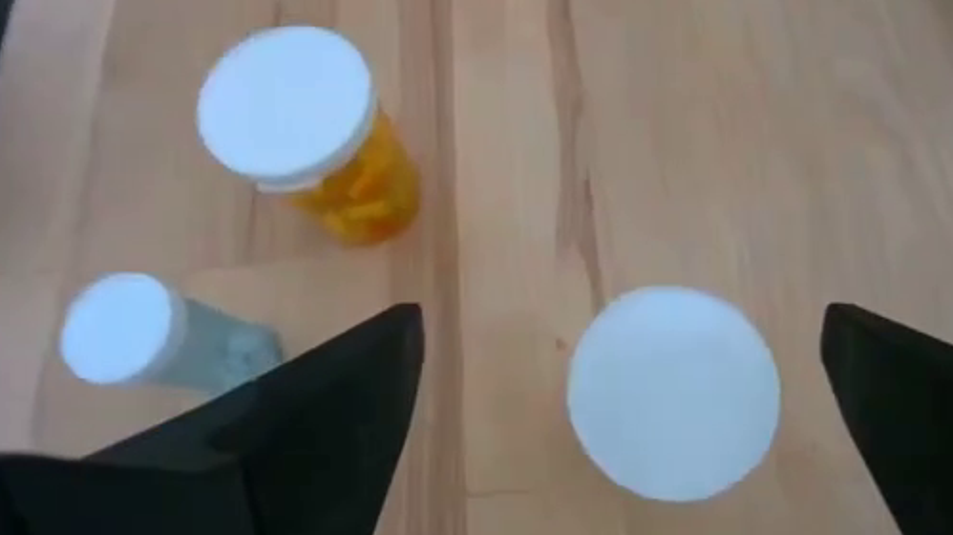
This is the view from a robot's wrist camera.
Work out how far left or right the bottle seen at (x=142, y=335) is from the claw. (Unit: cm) left 11
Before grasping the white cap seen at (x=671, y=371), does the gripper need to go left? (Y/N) N.
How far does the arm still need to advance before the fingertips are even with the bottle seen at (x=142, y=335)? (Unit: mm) 27
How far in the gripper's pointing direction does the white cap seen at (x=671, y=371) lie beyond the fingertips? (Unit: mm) 15
